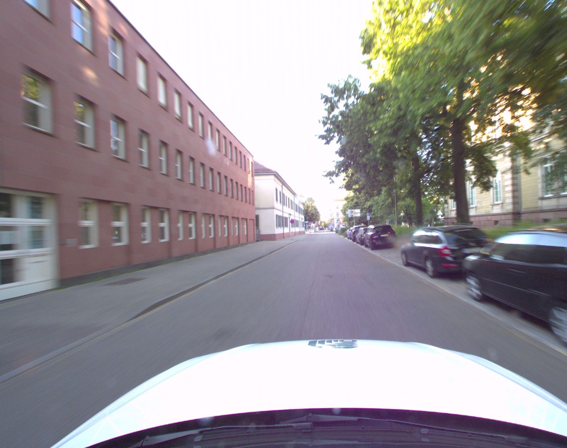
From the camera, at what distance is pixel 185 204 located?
16.7 meters

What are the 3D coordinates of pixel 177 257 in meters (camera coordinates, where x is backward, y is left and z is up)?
(-15.41, 4.95, -1.59)

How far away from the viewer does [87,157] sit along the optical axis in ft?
33.2

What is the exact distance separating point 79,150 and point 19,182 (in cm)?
214

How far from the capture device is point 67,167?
9404 mm

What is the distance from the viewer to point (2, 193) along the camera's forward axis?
26.0ft

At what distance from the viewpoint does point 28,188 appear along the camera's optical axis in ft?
27.0

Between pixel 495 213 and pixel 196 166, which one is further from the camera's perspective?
pixel 495 213

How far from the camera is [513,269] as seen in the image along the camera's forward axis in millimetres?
4103

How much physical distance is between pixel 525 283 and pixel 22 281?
1208 centimetres

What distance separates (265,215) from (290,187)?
1422 centimetres

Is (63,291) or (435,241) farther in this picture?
(63,291)

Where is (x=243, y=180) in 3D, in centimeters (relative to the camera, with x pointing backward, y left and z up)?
(-2876, 347, 404)

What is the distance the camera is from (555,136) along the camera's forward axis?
21.0ft

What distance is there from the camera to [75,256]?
9.52m

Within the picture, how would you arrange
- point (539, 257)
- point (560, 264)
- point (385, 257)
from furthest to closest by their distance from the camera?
point (385, 257), point (539, 257), point (560, 264)

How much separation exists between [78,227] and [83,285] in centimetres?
166

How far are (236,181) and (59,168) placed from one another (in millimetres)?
17464

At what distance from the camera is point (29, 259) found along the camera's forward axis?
8478 millimetres

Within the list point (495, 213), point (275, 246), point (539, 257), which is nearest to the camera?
point (539, 257)

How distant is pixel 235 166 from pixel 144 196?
14.0 meters

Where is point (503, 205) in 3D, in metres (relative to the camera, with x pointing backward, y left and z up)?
(-26.82, -21.98, 1.78)

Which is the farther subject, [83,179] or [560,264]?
[83,179]
